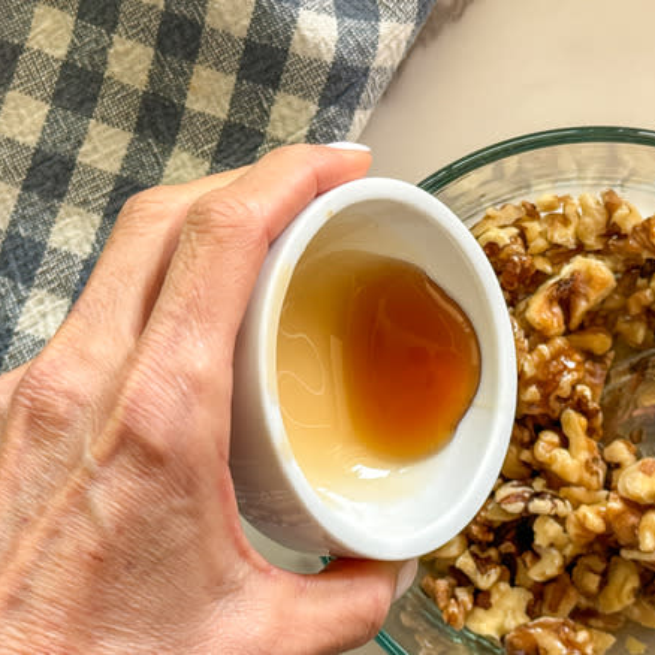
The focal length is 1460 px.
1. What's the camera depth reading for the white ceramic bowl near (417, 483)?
308 millimeters
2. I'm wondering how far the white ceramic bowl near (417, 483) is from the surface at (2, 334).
137 millimeters
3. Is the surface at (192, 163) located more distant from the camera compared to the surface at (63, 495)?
Yes
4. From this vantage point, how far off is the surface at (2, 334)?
386 millimeters
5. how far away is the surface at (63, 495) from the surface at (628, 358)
151 millimeters
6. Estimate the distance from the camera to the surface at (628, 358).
360 millimeters
